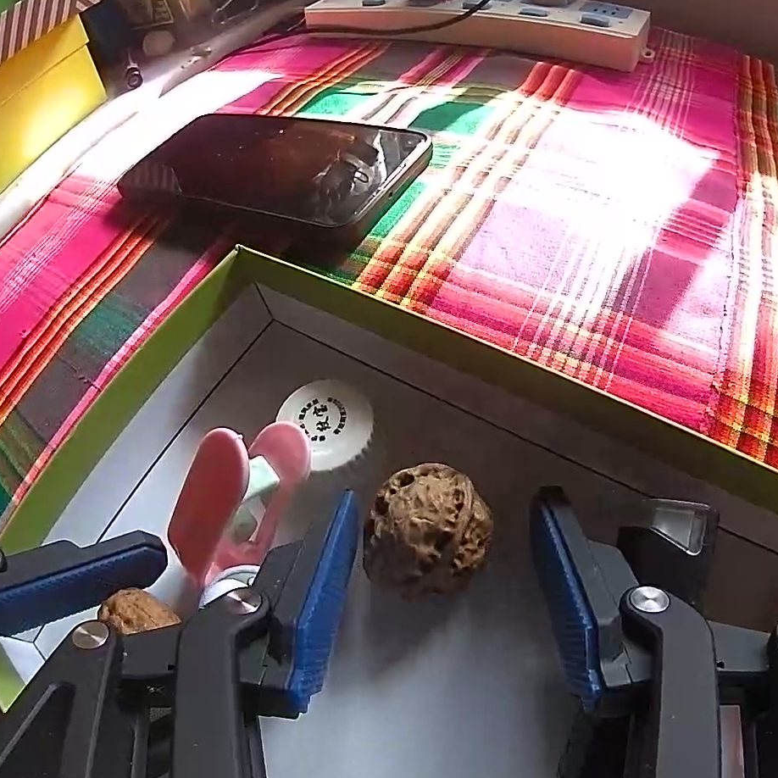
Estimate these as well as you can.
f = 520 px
For the green-rimmed box @ (308, 286) to get to the plaid cloth @ (613, 185), it must be dragged across the image to the right.
Going from the round walnut @ (428, 530) to the green-rimmed box @ (308, 286) in camera left/right, up/down and forward/back terms: 3.5 centimetres to the left, 5.7 centimetres up and 3.6 centimetres forward.
the round walnut is the destination; in depth from the camera, the plaid cloth @ (613, 185) goes closer
Vertical direction in the photo, the round walnut to the plaid cloth @ (613, 185): up.
